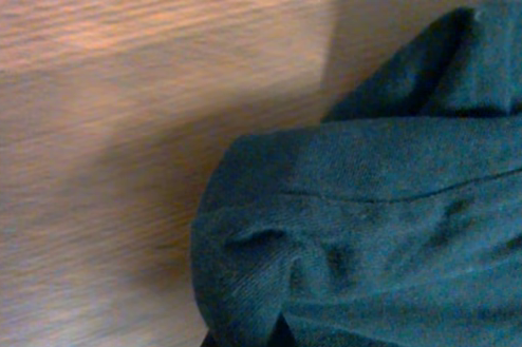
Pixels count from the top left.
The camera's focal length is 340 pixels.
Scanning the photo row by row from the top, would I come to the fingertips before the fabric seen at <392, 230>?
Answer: no
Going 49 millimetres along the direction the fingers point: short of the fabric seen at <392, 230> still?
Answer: no
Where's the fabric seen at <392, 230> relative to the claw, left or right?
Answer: right
